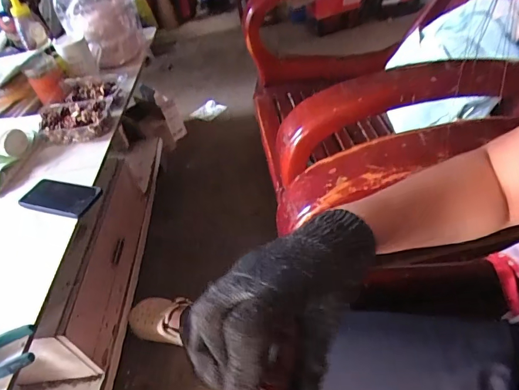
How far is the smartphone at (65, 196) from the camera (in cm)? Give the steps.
Edges: (18, 203), (102, 192)
Physical span across the line of sight ≈ 15.4 cm
Apparent span = sqrt((102 - 18)^2 + (203 - 192)^2) = 85 px
Focal length ≈ 390 px
Depth = focal length * physical span / apparent span = 390 * 15.4 / 85 = 70.7 cm
